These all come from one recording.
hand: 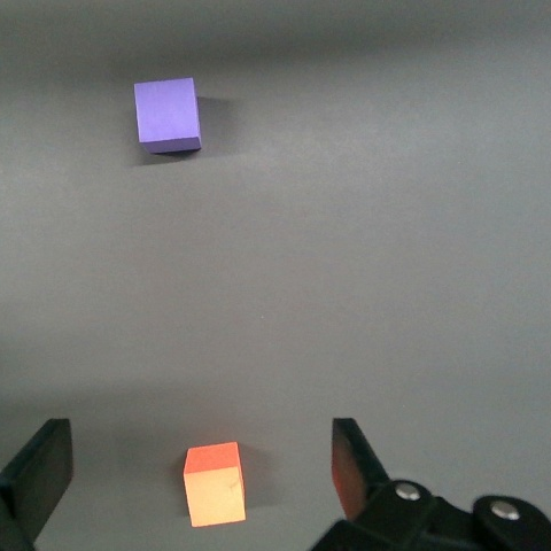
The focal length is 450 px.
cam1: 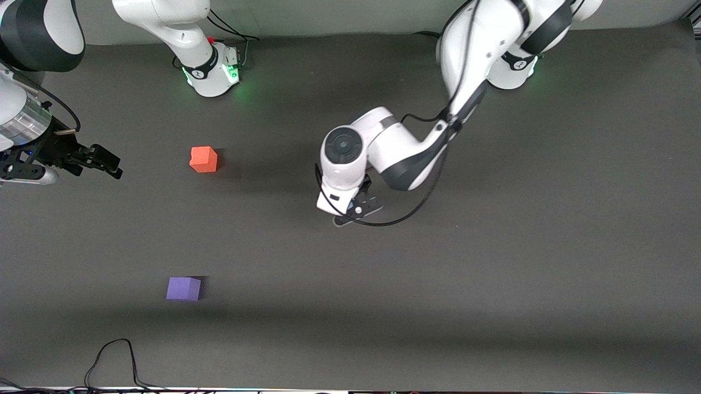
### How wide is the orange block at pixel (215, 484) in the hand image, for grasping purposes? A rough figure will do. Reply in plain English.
6 cm, roughly.

